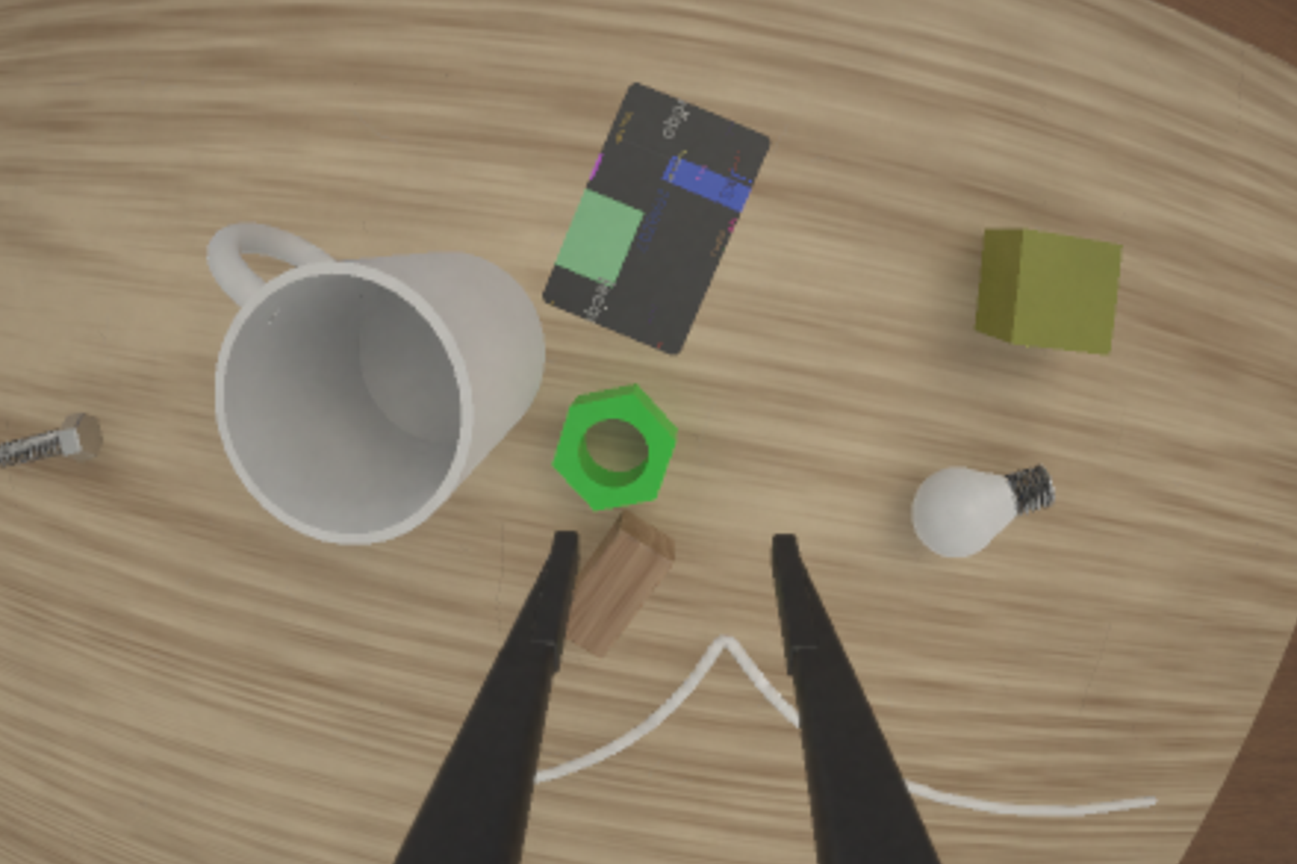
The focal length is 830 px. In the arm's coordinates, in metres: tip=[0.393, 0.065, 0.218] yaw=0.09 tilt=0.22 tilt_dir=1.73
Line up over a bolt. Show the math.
Bolt: pixel (69, 440)
Spot straight below the gripper: (682, 417)
Error right in the picture ≈ -0.263 m
Error up in the picture ≈ -0.008 m
Picture right, in the arm's axes = (cos(yaw), sin(yaw)) = (cos(0.09), sin(0.09)) = (0.996, 0.090)
Picture up, in the arm's axes = (-sin(yaw), cos(yaw)) = (-0.090, 0.996)
Move = error right × picture right + error up × picture up = -0.263 × (0.996, 0.090) + (-0.008) × (-0.090, 0.996) = (-0.261, -0.032) m
New position = tip + move = (0.393, 0.065) + (-0.261, -0.032) = (0.132, 0.033) m
Length of the move = √((-0.261)² + (-0.032)²) = 0.263 m
Lined up to begin with (within 0.02 m)? 0.263 ≥ 0.02, so no
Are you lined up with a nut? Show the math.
Nut: pixel (605, 479)
Spot straight below the gripper: (682, 417)
Error right in the picture ≈ -0.027 m
Error up in the picture ≈ -0.021 m
Picture right, in the arm's axes = (cos(yaw), sin(yaw)) = (cos(0.09), sin(0.09)) = (0.996, 0.090)
Picture up, in the arm's axes = (-sin(yaw), cos(yaw)) = (-0.090, 0.996)
Move = error right × picture right + error up × picture up = -0.027 × (0.996, 0.090) + (-0.021) × (-0.090, 0.996) = (-0.025, -0.023) m
New position = tip + move = (0.393, 0.065) + (-0.025, -0.023) = (0.368, 0.042) m
Length of the move = √((-0.025)² + (-0.023)²) = 0.034 m
Lined up (within 0.02 m)? 0.034 ≥ 0.02, so no
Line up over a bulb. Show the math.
Bulb: pixel (974, 505)
Spot straight below the gripper: (682, 417)
Error right in the picture ≈ 0.103 m
Error up in the picture ≈ -0.022 m
Picture right, in the arm's axes = (cos(yaw), sin(yaw)) = (cos(0.09), sin(0.09)) = (0.996, 0.090)
Picture up, in the arm's axes = (-sin(yaw), cos(yaw)) = (-0.090, 0.996)
Move = error right × picture right + error up × picture up = 0.103 × (0.996, 0.090) + (-0.022) × (-0.090, 0.996) = (0.105, -0.013) m
New position = tip + move = (0.393, 0.065) + (0.105, -0.013) = (0.498, 0.052) m
Length of the move = √(0.105² + (-0.013)²) = 0.106 m
Lined up to begin with (within 0.02 m)? 0.106 ≥ 0.02, so no
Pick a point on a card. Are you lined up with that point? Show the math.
Card: pixel (655, 219)
Spot straight below the gripper: (682, 417)
Error right in the picture ≈ -0.010 m
Error up in the picture ≈ 0.071 m
Picture right, in the arm's axes = (cos(yaw), sin(yaw)) = (cos(0.09), sin(0.09)) = (0.996, 0.090)
Picture up, in the arm's axes = (-sin(yaw), cos(yaw)) = (-0.090, 0.996)
Move = error right × picture right + error up × picture up = -0.010 × (0.996, 0.090) + 0.071 × (-0.090, 0.996) = (-0.016, 0.070) m
New position = tip + move = (0.393, 0.065) + (-0.016, 0.070) = (0.377, 0.135) m
Length of the move = √((-0.016)² + 0.070²) = 0.072 m
Lined up (within 0.02 m)? 0.072 ≥ 0.02, so no
